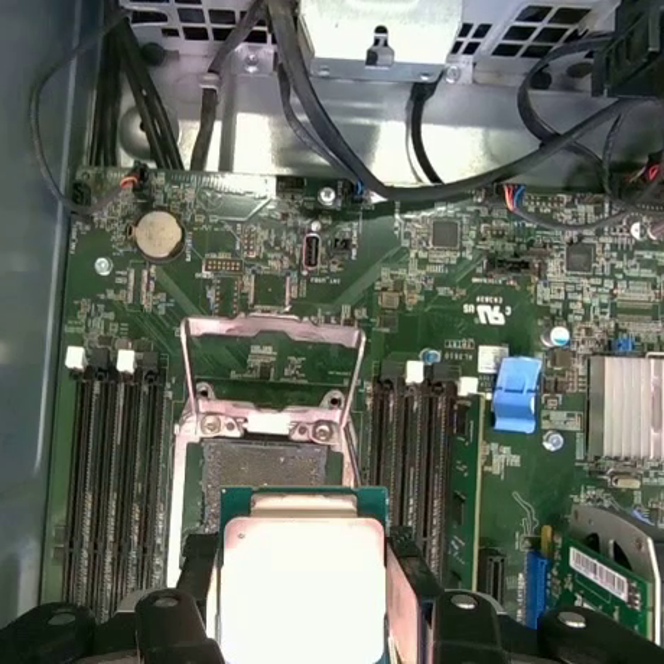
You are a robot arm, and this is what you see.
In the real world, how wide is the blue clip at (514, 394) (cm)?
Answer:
1.8 cm
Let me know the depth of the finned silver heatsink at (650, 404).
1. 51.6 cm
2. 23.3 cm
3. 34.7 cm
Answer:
2
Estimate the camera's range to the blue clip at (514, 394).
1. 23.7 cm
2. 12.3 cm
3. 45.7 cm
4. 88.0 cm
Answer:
1
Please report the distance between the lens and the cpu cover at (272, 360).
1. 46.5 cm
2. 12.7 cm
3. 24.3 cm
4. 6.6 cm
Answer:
3
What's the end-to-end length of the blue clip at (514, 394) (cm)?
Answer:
3.1 cm
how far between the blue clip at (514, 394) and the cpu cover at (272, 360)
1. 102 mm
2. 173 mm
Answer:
1
